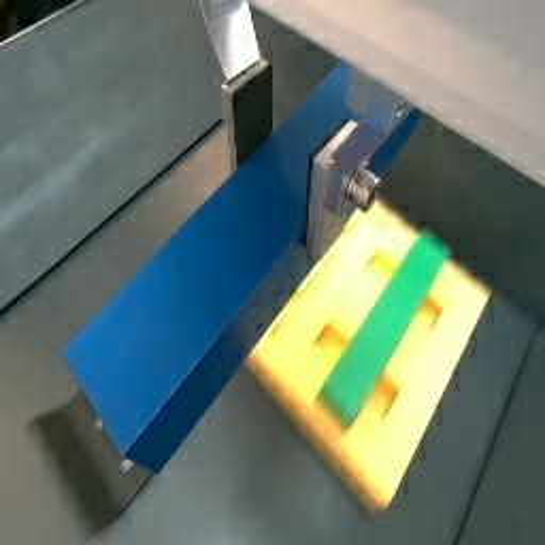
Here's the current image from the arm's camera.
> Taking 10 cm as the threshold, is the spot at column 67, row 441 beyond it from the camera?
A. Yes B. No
A
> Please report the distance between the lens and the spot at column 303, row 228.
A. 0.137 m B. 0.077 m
A
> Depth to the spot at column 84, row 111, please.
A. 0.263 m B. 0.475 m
B
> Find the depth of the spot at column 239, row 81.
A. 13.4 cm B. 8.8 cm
A
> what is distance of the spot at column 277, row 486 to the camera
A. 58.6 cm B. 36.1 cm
B
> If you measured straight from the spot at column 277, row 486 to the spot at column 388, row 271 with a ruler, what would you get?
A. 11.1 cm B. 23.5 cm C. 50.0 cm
B
